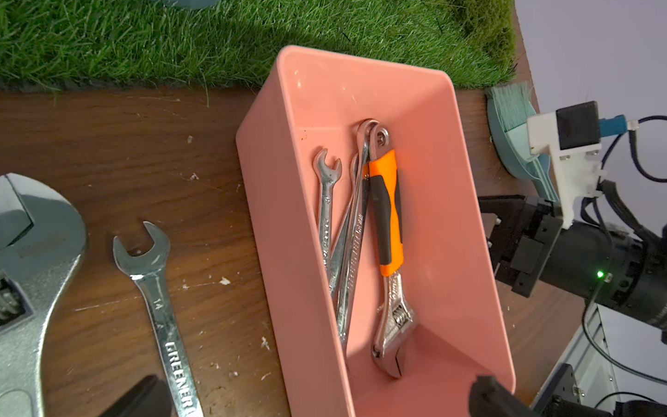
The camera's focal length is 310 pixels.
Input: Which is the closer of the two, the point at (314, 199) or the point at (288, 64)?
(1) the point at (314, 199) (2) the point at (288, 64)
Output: (2)
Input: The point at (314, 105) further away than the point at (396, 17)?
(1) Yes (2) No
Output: (2)
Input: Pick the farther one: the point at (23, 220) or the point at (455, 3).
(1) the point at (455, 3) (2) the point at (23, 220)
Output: (1)
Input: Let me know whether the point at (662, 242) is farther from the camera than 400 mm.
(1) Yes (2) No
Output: (2)
